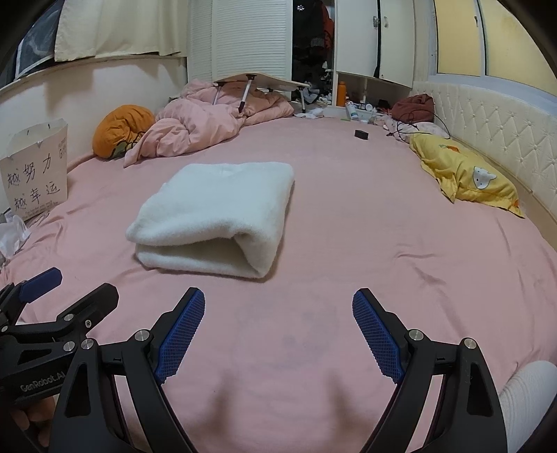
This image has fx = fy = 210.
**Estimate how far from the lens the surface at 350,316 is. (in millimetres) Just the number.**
220

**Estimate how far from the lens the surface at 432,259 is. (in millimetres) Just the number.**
282

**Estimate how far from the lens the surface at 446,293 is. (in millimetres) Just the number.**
227

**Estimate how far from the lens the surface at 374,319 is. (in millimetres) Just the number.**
84

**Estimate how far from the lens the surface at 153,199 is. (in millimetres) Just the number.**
283

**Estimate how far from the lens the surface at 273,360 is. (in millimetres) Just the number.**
182

